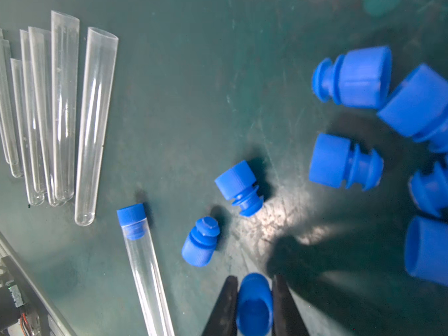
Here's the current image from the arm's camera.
The distance from the camera to the blue stopper seen at x=254, y=309 is 8 centimetres.
